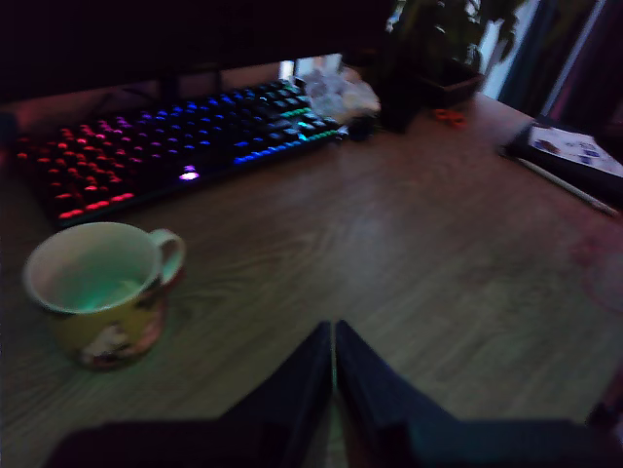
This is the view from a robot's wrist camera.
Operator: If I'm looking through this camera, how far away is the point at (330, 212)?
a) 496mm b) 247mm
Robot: a) 496mm
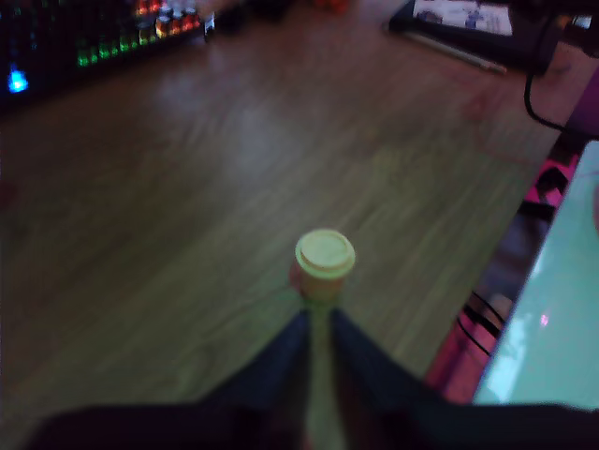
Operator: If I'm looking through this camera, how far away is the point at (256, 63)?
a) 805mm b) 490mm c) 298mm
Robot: b) 490mm
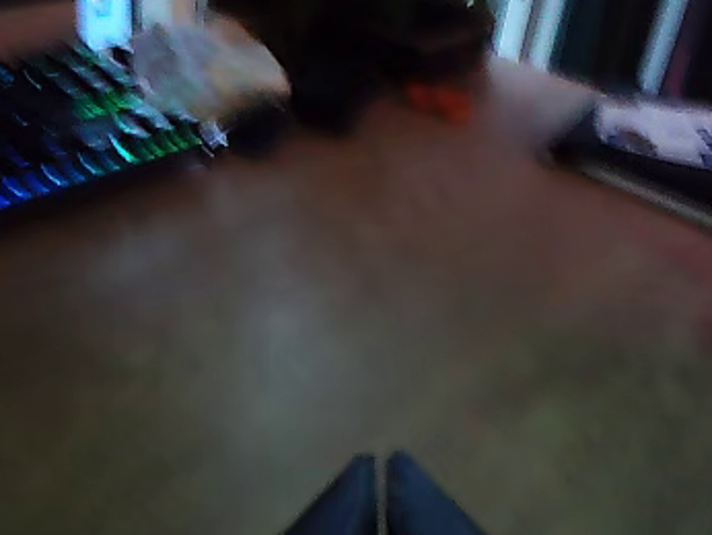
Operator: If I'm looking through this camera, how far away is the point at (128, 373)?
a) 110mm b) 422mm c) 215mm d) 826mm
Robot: b) 422mm
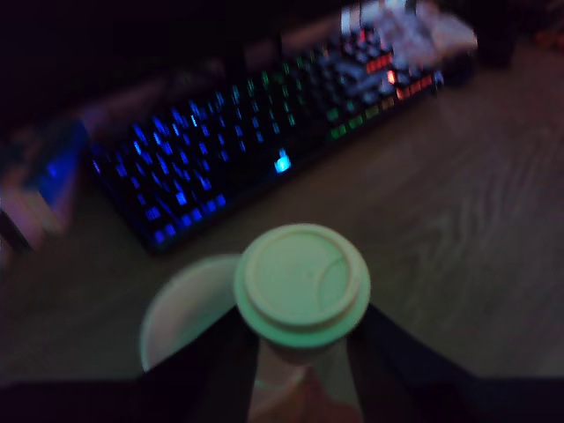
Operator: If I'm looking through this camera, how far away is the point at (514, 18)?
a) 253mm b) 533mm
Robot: b) 533mm
